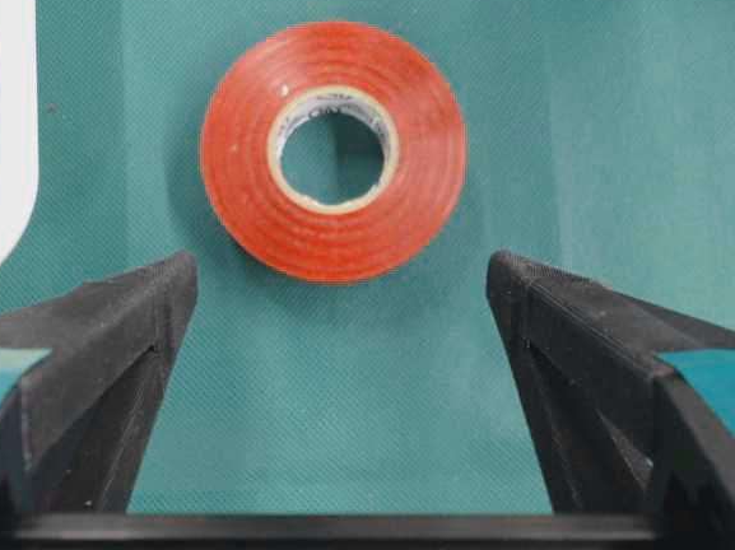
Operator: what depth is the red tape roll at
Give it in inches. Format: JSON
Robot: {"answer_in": 9.0}
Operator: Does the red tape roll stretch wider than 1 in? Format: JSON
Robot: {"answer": true}
